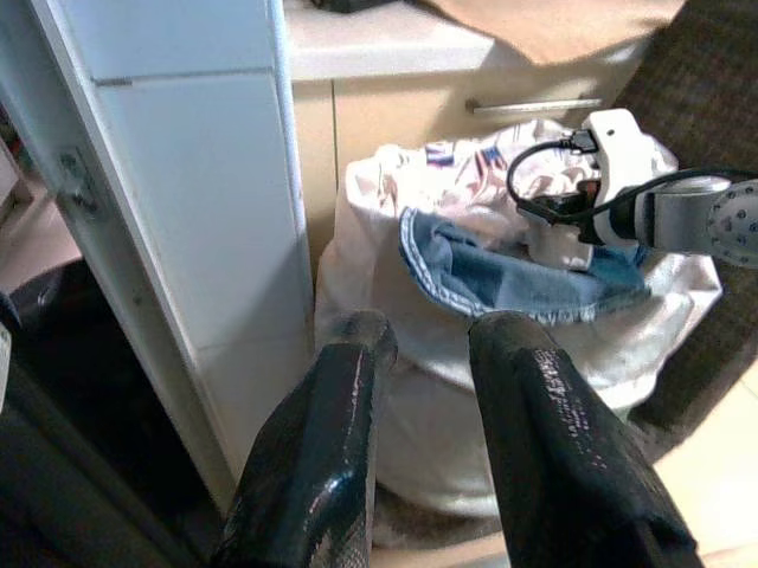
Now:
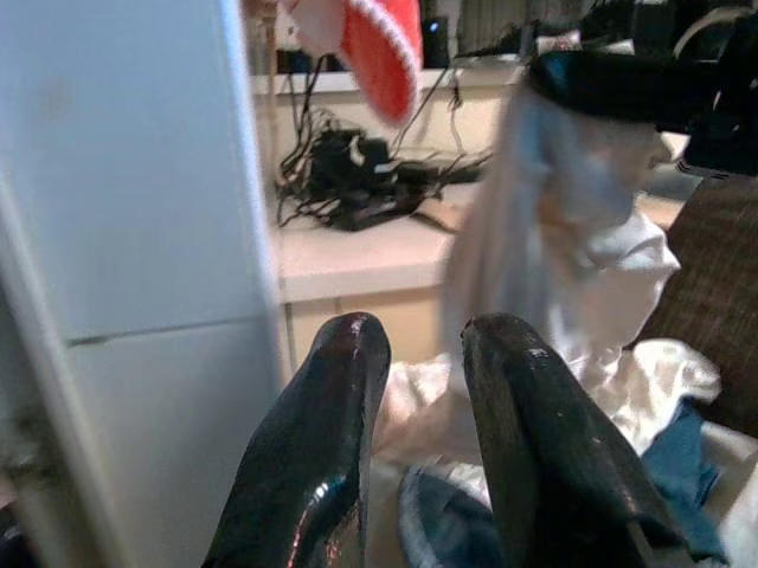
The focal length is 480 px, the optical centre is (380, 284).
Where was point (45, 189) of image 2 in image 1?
out of view
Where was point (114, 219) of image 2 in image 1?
out of view
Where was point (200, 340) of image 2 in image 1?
[220, 89]
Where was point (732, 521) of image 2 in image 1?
[659, 274]
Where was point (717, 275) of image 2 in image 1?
[702, 71]
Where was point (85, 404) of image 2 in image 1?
[120, 146]
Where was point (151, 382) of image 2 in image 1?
[177, 129]
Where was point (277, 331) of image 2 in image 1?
[290, 86]
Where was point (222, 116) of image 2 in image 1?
out of view
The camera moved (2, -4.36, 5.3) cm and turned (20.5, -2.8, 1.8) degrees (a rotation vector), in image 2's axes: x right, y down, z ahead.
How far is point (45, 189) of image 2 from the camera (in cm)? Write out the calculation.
Match in image 1: out of view, so can't triangulate
Depth ≈ 25.8 cm
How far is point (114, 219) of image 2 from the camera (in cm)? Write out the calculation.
Match in image 1: out of view, so can't triangulate
Depth ≈ 27.1 cm
